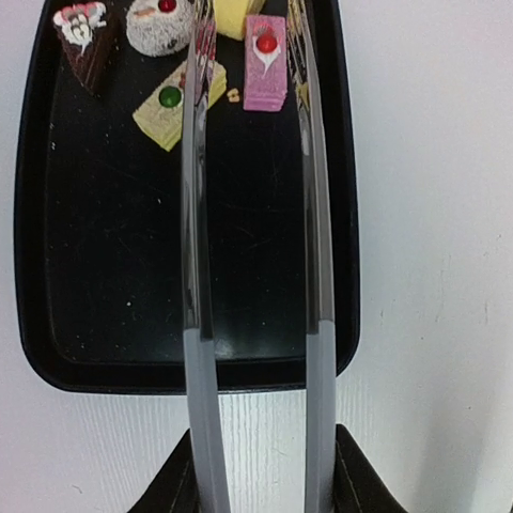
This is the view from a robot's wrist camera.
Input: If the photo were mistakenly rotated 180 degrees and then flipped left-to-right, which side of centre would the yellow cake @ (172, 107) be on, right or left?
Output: left
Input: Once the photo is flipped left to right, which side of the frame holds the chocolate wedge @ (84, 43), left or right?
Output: right
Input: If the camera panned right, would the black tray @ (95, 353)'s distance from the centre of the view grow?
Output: yes
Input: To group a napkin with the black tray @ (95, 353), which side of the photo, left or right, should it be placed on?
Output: left
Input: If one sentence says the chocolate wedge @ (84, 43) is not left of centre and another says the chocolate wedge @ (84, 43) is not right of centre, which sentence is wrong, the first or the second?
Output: the first
